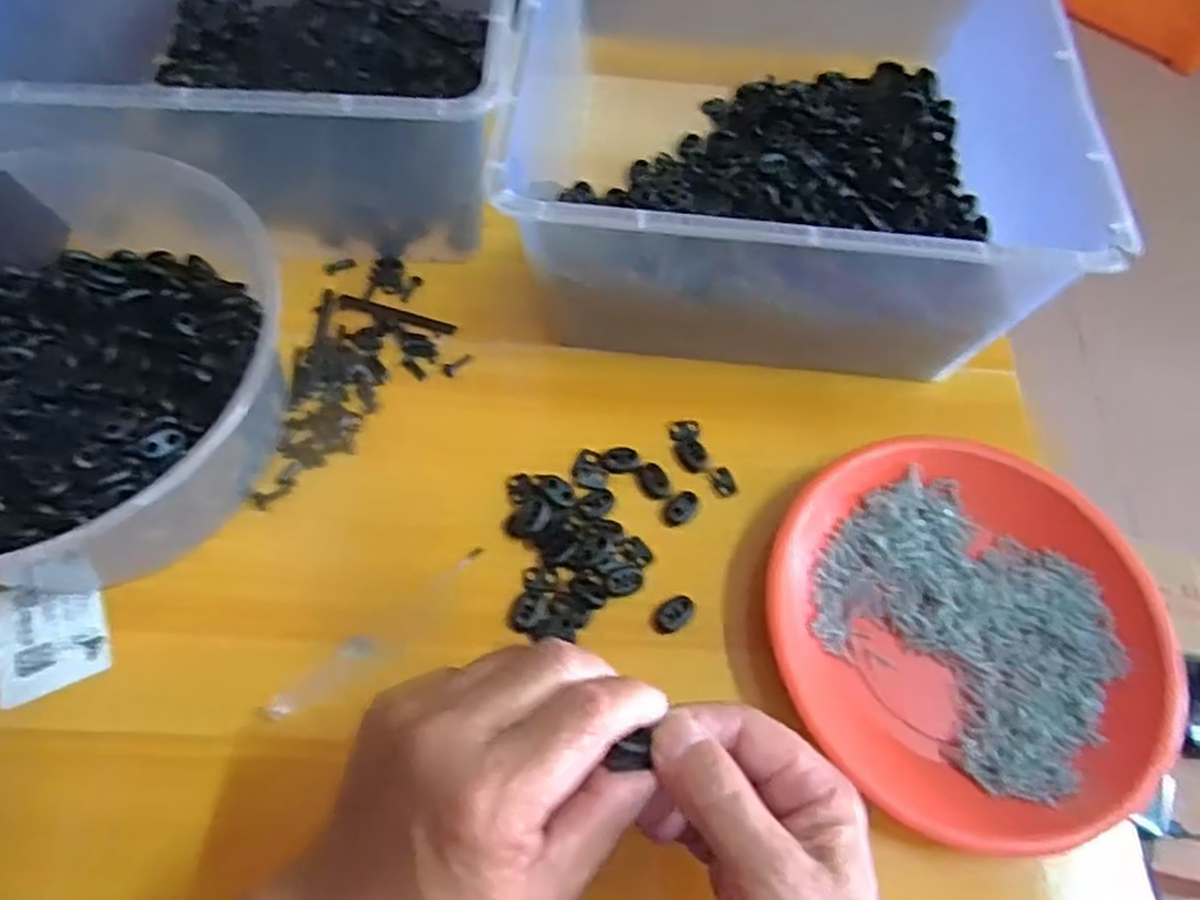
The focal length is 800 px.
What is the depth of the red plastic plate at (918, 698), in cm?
39.6
